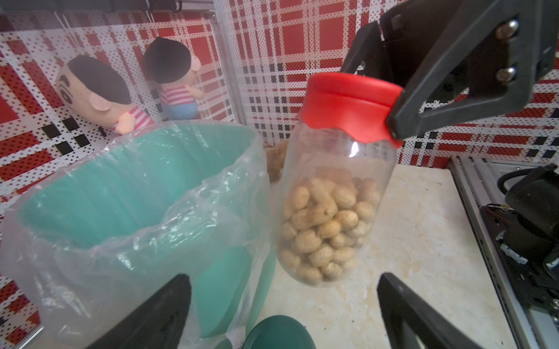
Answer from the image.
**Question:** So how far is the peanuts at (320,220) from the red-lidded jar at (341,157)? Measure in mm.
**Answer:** 38 mm

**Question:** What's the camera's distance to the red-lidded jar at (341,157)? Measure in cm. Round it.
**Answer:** 11 cm

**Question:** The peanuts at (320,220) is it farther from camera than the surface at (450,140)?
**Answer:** no

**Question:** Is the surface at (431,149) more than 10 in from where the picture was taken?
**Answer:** yes

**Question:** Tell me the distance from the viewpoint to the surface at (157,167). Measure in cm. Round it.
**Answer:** 32 cm

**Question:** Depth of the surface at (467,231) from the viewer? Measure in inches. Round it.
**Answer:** 15 in

